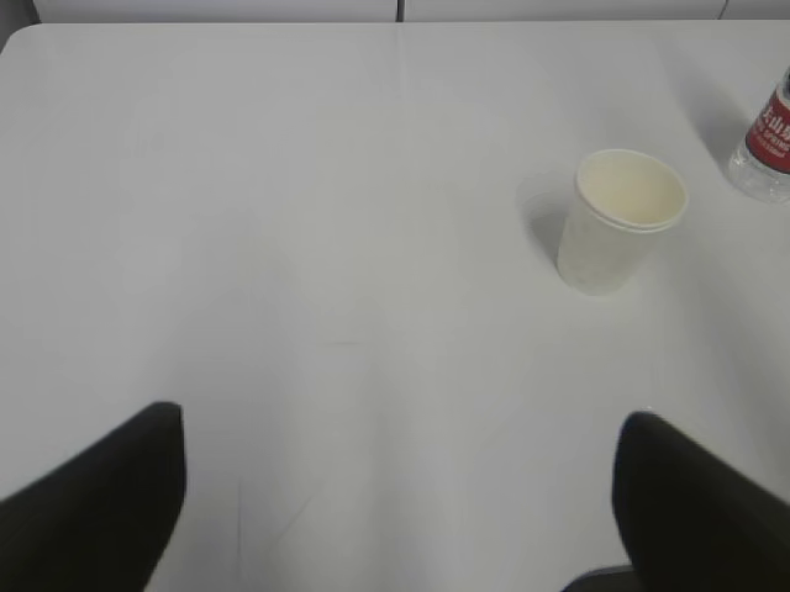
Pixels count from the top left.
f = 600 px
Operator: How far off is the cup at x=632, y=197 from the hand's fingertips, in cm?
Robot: 35.7
